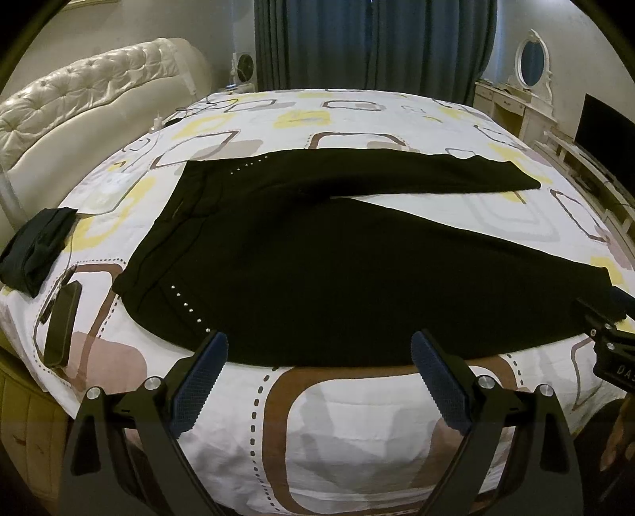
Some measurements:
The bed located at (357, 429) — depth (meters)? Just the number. 0.152
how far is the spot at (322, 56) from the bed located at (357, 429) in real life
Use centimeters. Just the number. 318.7
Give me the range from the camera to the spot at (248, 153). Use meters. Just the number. 0.494
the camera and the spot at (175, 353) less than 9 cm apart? No
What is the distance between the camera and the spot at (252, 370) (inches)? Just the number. 7.3
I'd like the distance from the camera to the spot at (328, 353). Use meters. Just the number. 0.193
